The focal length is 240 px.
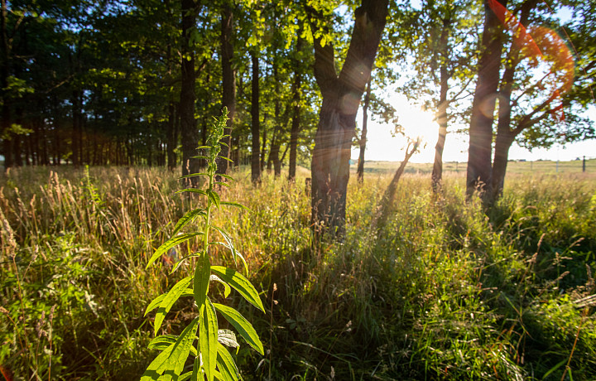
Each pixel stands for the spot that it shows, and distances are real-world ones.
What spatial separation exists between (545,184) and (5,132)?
67.8ft

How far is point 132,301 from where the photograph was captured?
7.48 ft

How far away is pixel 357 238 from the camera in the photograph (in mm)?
3354

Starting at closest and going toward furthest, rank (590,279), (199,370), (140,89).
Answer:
(199,370), (590,279), (140,89)

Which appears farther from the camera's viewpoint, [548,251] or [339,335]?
[548,251]

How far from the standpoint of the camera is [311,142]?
13.2 m

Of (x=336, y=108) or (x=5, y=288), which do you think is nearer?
(x=5, y=288)

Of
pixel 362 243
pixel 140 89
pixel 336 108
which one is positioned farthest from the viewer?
pixel 140 89

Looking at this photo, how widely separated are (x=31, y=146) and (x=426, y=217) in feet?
122

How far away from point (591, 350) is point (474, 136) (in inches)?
254

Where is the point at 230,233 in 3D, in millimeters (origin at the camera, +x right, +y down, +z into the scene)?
(-910, 575, 3244)

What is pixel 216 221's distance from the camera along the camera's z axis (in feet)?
11.0

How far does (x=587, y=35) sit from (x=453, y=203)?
4228mm

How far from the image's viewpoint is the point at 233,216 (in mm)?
3750

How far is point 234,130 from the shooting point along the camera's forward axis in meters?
14.4

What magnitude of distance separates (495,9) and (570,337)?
27.5 ft

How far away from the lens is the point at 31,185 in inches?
250

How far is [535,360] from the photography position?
2.18 m

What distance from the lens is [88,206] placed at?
3404mm

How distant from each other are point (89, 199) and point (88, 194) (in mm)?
389

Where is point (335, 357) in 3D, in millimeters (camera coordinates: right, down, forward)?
(324, 1434, 2068)

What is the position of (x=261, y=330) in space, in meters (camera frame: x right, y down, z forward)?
(-0.33, 1.27, 2.18)
